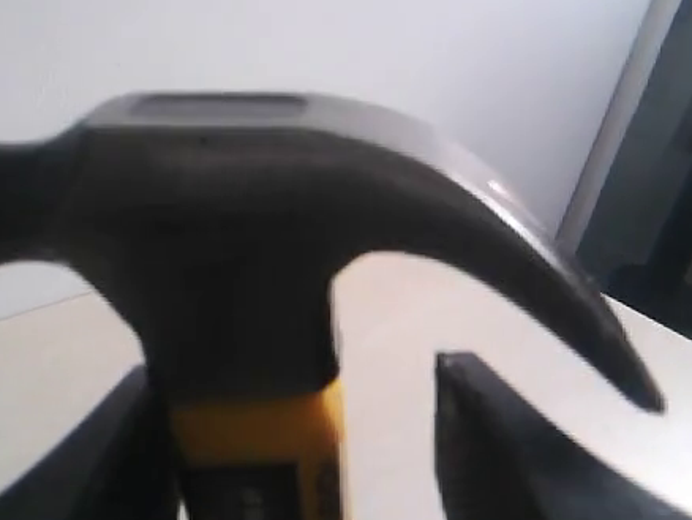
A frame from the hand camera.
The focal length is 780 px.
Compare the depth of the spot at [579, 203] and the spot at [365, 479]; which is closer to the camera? spot at [365, 479]
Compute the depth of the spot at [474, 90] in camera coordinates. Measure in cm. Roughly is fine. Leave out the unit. 93
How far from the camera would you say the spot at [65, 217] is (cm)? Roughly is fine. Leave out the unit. 8
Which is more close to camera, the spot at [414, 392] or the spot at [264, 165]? spot at [264, 165]
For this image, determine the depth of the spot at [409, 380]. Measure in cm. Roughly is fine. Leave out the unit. 64
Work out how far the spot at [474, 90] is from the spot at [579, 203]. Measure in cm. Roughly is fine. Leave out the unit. 46
